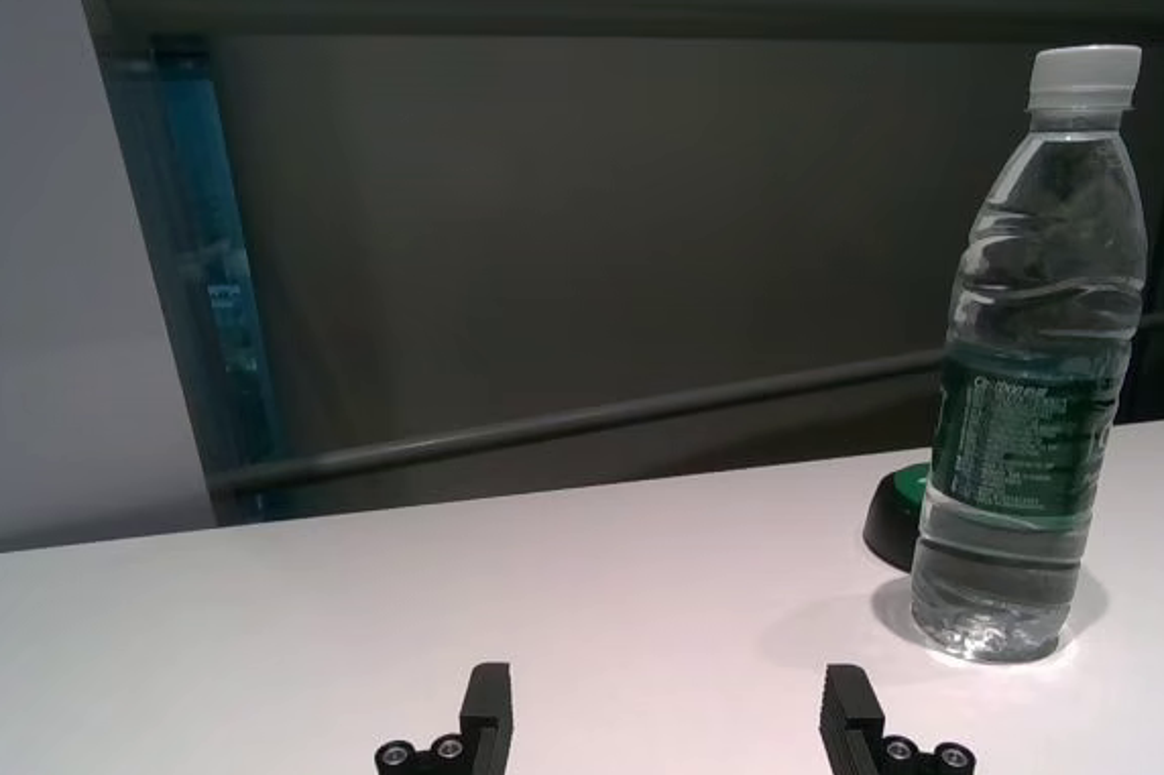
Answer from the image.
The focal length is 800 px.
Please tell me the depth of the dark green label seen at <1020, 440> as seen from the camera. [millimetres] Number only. 277
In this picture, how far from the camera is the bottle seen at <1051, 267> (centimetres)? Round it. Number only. 26
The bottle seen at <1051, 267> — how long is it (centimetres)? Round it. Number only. 22
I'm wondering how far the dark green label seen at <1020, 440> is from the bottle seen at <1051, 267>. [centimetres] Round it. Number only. 6
